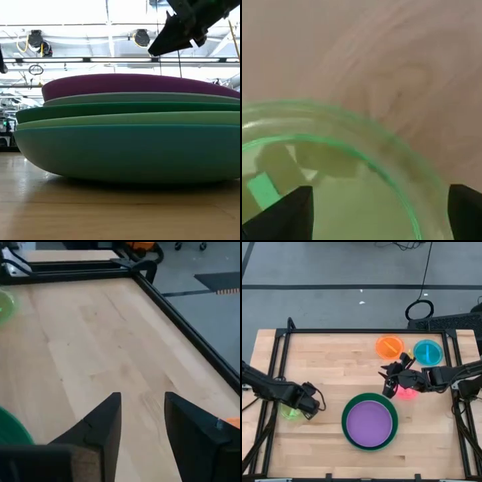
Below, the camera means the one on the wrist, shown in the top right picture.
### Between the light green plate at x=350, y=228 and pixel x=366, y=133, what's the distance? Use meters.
0.047

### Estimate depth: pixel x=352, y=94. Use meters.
0.150

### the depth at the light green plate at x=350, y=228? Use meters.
0.156

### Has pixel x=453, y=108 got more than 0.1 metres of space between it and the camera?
yes

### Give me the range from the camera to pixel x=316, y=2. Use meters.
0.146

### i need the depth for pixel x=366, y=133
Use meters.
0.151

